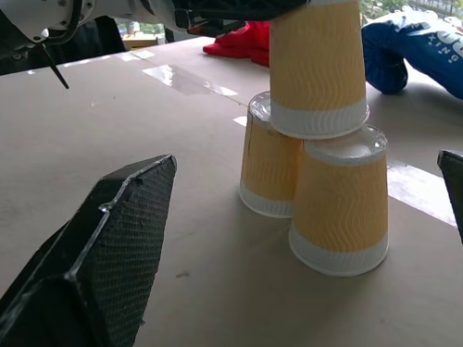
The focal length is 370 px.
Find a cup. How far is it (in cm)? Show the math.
Position in the image: (339, 226)
Edge pixels: (338, 138), (338, 275)
Size in pixels = 275 - 138 = 137 px
Physical size ≈ 8.9 cm
Depth = focal length * physical size / size in pixels = 370 * 8.9 / 137 = 24.0 cm
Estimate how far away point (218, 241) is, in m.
0.267
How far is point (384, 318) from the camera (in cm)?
21.0
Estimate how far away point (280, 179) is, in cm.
27.6
